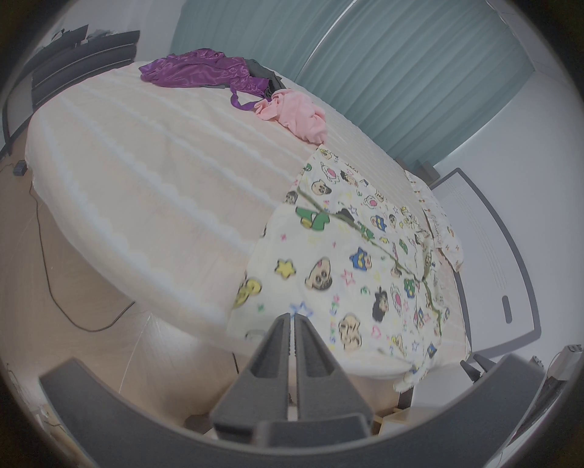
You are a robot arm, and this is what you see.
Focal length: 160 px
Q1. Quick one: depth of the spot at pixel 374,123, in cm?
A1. Somewhere near 120.9 centimetres.

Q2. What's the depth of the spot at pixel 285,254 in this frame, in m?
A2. Around 0.173 metres.

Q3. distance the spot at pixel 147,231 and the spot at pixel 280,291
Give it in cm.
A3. My estimate is 14.7 centimetres.

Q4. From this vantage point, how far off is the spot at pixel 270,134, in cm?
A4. Approximately 31.0 centimetres.

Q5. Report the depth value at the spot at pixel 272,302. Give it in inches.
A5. About 5.9 inches from the camera.

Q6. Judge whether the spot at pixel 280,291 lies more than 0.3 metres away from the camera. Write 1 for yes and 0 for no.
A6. 0

